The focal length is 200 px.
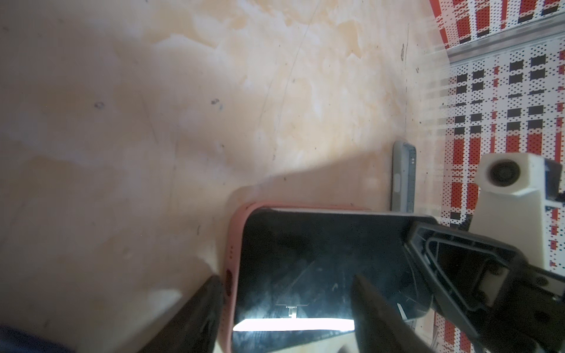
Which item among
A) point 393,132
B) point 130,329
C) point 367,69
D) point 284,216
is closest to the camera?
point 130,329

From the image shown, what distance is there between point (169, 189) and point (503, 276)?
0.696 ft

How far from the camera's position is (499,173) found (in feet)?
0.55

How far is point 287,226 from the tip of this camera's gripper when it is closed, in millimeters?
28

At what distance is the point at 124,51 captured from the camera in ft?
0.23

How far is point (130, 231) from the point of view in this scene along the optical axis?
73 mm

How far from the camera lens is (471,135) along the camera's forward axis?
1.774ft

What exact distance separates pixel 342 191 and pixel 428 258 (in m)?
0.07

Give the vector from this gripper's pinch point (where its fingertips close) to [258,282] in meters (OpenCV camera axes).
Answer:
(-0.013, 0.000, 0.006)

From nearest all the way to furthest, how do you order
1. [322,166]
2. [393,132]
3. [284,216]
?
[284,216] → [322,166] → [393,132]

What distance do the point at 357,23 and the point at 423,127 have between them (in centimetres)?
26.3

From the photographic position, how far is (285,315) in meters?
0.11

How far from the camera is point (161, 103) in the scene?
7.8 centimetres

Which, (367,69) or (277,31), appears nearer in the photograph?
(277,31)

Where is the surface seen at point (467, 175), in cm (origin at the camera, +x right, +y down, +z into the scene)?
(49.5, 0.3, 54.3)

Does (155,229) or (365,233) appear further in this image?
(365,233)

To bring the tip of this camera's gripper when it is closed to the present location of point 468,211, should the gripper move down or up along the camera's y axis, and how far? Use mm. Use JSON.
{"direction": "down", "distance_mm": 42}

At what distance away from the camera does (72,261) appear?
63 mm

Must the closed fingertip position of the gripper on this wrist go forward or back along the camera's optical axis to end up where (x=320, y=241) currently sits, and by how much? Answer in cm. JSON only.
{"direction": "forward", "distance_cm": 2.4}

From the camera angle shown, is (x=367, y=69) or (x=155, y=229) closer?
(x=155, y=229)

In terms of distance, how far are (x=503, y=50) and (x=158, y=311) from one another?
0.81 m

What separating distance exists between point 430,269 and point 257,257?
120 millimetres

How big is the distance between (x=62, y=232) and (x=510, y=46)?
81.5 cm

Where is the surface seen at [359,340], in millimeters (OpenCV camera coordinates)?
(31, 67, 86)

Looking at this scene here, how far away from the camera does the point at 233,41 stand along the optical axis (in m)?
0.10

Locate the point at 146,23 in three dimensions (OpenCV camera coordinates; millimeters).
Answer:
(-53, -53, 74)

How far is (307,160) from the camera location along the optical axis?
0.14 metres
